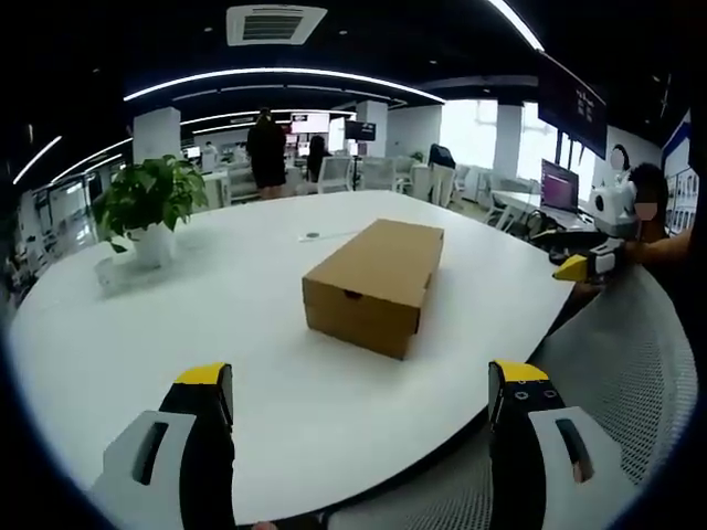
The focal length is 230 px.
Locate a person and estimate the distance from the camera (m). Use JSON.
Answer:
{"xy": [266, 152], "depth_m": 2.480}

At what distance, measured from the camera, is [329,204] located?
1021 millimetres

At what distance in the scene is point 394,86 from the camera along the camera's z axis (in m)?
4.27

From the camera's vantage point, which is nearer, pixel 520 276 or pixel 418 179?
pixel 520 276

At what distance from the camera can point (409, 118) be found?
5.84 metres

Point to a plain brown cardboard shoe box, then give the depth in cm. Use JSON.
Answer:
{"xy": [376, 285], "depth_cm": 28.4}

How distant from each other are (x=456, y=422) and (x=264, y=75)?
5657 millimetres

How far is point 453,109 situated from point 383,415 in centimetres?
648.6

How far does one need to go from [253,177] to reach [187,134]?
4.40m

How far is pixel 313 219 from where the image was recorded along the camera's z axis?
32.39 inches

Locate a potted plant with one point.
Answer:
(149, 204)

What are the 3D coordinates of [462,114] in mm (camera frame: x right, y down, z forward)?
(2502, -3701, 4561)

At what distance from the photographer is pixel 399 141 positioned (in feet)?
20.77

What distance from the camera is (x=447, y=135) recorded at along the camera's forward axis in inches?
198.08

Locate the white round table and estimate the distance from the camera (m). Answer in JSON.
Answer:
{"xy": [221, 331], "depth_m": 0.311}

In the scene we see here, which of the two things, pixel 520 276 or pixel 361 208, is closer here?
pixel 520 276

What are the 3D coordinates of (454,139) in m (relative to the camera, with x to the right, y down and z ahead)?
(2.315, -3.076, 4.919)

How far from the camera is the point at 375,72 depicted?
12.853 ft

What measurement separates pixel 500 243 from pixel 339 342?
0.66m

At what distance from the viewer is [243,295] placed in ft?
1.31

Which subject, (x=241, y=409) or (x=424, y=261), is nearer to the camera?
(x=241, y=409)
